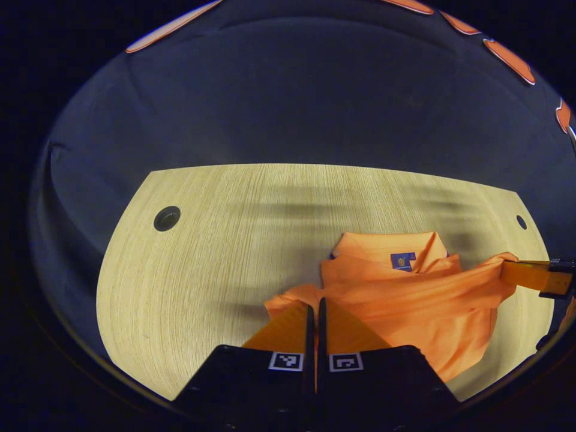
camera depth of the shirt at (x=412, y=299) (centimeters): 18.1
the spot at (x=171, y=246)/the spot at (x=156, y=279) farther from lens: spot at (x=171, y=246)
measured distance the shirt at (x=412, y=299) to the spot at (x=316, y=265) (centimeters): 14.0
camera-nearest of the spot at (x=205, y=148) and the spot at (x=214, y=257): spot at (x=214, y=257)
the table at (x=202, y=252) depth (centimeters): 27.0
